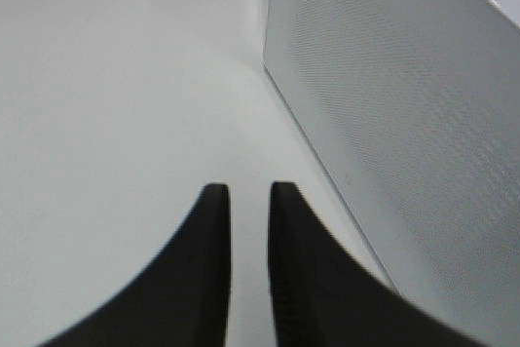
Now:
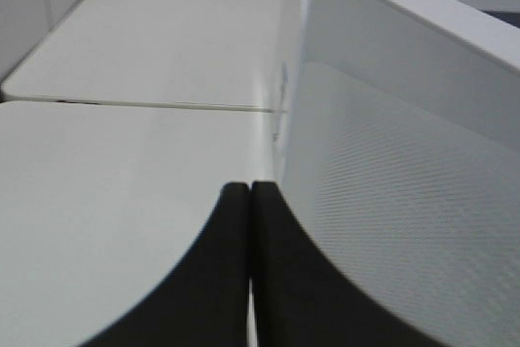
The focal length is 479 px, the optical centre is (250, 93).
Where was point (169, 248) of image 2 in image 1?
[182, 64]
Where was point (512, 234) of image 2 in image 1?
[398, 39]
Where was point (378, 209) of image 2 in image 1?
[329, 29]
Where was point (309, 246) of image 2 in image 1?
on the gripper
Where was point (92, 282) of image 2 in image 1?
[127, 86]
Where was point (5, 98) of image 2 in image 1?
out of view
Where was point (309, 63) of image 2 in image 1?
out of view
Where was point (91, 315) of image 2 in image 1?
[129, 107]
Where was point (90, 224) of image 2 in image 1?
[119, 46]
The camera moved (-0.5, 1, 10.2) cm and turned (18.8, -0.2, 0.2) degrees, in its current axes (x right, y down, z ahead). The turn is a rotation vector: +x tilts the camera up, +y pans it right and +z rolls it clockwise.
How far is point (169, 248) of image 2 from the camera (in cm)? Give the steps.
Match in image 1: (182, 64)
Lens distortion: small
With the camera's turn undone = (182, 64) rotated by (-18.8, 0.2, -0.2) degrees = (182, 225)
Disparity in y = 225 - 248 = -23 px
Pixels from centre = 225 - 93 = 132 px
Depth = (focal length × move down - pixels from centre × move ahead) / disparity = (479 × 1 - 132 × 10.2) / (-23) = (479 - 1346.4) / (-23) = -867.4 / (-23) = 37.7 cm
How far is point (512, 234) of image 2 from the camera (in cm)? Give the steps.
Match in image 1: (398, 39)
Lens distortion: small
With the camera's turn undone = (398, 39) rotated by (-18.8, 0.2, -0.2) degrees = (402, 198)
Disparity in x = 402 - 512 = -110 px
Pixels from centre = 402 - 250 = 152 px
Depth = (focal length × move right - pixels from centre × move ahead) / disparity = (479 × (-0.5) - 152 × 10.2) / (-110) = (-239.5 - 1550.4) / (-110) = -1789.9 / (-110) = 16.3 cm
